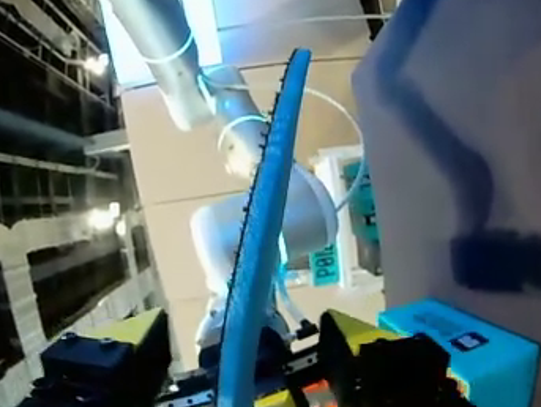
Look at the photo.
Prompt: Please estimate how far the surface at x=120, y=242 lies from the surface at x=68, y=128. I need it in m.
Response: 3.15 m

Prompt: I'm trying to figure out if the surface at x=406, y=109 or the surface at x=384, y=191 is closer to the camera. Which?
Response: the surface at x=406, y=109

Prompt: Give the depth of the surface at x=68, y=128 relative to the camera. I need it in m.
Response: 6.00 m

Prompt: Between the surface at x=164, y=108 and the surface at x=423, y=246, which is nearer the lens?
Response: the surface at x=423, y=246

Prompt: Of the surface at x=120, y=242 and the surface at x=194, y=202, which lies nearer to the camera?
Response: the surface at x=194, y=202

